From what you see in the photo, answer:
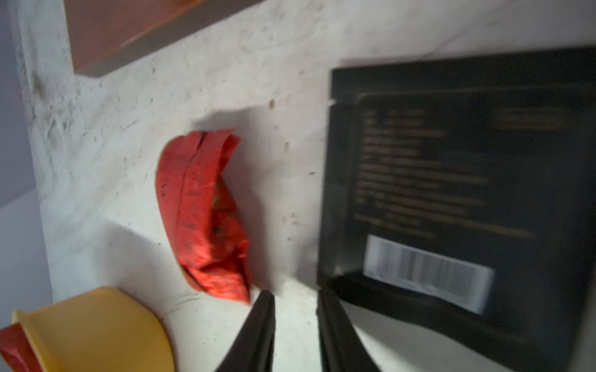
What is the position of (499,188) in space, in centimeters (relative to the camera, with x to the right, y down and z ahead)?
(6.0, 0.2, 6.1)

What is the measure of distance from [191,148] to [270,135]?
42mm

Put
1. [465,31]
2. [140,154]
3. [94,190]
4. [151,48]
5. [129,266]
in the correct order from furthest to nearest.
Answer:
[94,190] > [129,266] > [140,154] > [151,48] > [465,31]

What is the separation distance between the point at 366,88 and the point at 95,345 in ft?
0.753

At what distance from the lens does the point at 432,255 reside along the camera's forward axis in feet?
0.232

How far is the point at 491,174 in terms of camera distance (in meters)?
0.062

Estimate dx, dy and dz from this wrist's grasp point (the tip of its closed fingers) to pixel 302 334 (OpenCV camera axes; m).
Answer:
(0.003, 0.023, 0.012)

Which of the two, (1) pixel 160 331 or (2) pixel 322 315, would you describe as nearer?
(2) pixel 322 315

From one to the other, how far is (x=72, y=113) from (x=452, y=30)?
0.351 meters

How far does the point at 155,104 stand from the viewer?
151 mm

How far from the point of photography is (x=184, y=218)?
0.098 m

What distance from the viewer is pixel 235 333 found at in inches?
5.30

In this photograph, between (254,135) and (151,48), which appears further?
(151,48)

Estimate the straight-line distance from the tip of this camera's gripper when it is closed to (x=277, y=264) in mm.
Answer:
20

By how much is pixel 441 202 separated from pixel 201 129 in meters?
0.126

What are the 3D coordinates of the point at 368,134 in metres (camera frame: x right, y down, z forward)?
(0.028, -0.016, 0.078)

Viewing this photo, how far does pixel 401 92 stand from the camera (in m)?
0.071

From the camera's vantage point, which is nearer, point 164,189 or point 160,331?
point 164,189

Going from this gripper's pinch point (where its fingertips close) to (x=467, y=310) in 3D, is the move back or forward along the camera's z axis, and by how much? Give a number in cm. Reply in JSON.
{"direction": "back", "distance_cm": 2.7}

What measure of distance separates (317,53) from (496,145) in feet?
0.224

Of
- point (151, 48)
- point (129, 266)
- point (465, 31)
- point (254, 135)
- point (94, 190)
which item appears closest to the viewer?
point (465, 31)

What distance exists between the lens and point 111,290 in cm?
20.3

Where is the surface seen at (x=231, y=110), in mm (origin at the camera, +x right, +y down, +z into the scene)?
(-35, -36, 114)

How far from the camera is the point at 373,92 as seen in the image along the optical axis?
0.076 m

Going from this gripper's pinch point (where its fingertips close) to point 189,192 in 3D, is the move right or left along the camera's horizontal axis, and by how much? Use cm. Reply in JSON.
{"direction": "left", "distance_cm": 5.0}

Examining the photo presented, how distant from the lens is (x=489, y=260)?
0.209ft
